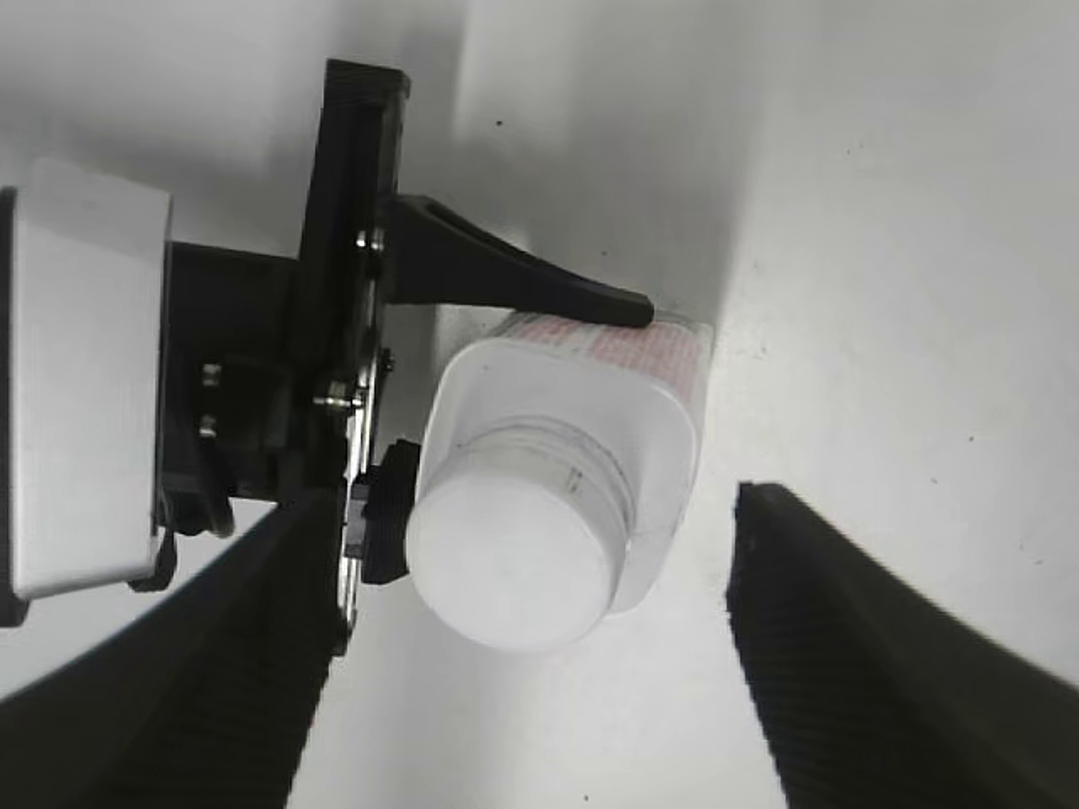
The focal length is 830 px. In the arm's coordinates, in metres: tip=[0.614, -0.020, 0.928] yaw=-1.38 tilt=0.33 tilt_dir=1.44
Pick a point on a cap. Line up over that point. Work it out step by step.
Cap: pixel (504, 565)
Spot straight below the gripper: (573, 483)
Offset right in the image ≈ -0.010 m
Offset up in the image ≈ -0.014 m
Image right, in the arm's axes = (cos(yaw), sin(yaw)) = (cos(-1.38), sin(-1.38)) = (0.190, -0.982)
Image up, in the arm's axes = (-sin(yaw), cos(yaw)) = (0.982, 0.190)
Move = offset right × image right + offset up × image up = -0.010 × (0.190, -0.982) + (-0.014) × (0.982, 0.190) = (-0.016, 0.007) m
Goal = tip + move = (0.614, -0.020) + (-0.016, 0.007) = (0.598, -0.013) m
Length of the move = √((-0.016)² + 0.007²) = 0.017 m
Lined up to begin with (within 0.02 m)? 0.017 < 0.02, so yes
